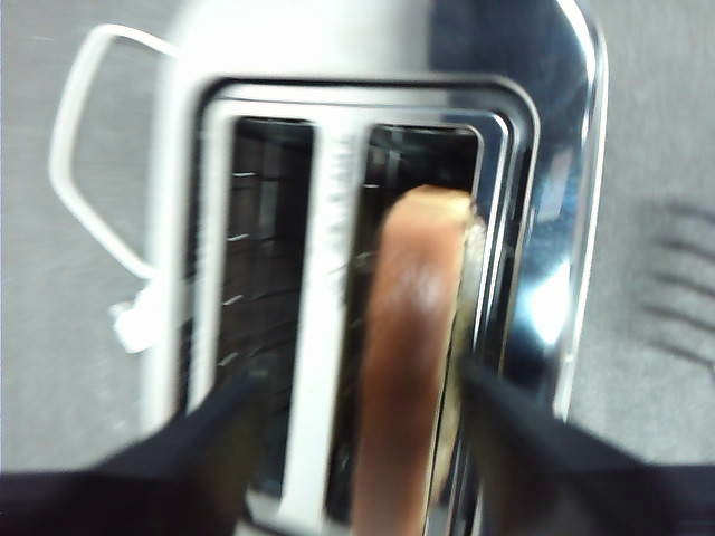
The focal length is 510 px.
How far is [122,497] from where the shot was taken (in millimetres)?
64

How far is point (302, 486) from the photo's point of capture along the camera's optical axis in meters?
0.19

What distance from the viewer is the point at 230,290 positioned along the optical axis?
20.6 cm

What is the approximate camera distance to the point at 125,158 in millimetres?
435

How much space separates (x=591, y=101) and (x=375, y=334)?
88 millimetres

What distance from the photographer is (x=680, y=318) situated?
294mm

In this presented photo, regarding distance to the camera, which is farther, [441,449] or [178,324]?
[178,324]

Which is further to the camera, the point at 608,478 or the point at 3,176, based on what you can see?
the point at 3,176

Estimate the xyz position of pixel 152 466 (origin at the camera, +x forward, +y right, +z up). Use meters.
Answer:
(0.080, -0.033, -0.031)

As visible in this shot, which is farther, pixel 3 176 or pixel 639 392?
pixel 3 176

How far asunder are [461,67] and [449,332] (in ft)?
0.26

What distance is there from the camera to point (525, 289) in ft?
0.49

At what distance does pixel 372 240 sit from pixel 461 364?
0.07m

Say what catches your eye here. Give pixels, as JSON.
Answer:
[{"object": "white power cord", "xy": [65, 175]}]

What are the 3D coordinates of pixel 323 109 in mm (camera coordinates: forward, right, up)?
(172, -14, 54)

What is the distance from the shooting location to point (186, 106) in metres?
0.19

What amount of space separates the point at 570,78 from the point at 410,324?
0.268 ft

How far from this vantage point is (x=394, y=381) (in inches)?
5.16
